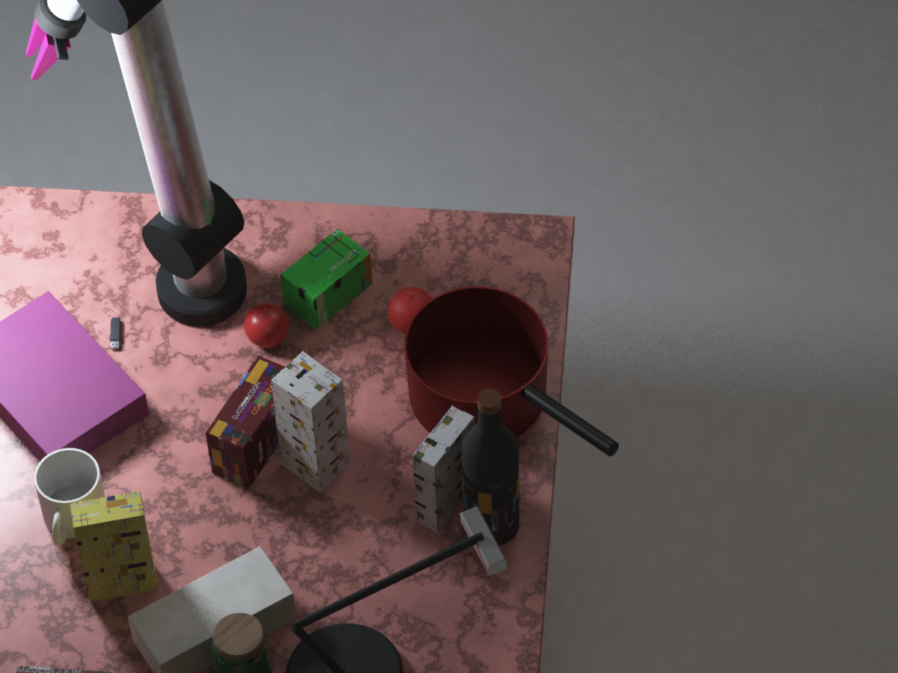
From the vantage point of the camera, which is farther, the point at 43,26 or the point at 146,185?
the point at 146,185

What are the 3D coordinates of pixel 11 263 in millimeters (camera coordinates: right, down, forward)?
(-641, -107, 4398)

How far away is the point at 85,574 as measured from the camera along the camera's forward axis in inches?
157.39

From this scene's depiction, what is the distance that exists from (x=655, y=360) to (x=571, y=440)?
0.22 m

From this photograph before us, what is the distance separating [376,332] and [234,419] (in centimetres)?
30.5

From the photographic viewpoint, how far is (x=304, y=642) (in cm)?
385.4

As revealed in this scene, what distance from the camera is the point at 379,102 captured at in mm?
5466

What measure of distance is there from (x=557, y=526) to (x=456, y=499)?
32.69 inches

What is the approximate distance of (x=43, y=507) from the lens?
408.3 cm

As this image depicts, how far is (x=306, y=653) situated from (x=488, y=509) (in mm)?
309

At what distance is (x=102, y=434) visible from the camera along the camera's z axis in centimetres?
418.8

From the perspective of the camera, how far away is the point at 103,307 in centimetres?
434.7

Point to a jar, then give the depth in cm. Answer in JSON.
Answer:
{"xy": [240, 645], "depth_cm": 386.6}

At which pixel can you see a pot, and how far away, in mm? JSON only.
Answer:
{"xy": [483, 355], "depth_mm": 4276}

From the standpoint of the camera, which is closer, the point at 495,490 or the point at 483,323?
the point at 495,490

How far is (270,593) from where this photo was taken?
3.98 m

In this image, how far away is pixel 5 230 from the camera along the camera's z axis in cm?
443.4

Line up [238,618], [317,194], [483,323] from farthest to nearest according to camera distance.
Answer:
[317,194]
[483,323]
[238,618]

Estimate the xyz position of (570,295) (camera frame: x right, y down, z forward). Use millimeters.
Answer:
(211, -71, 5197)
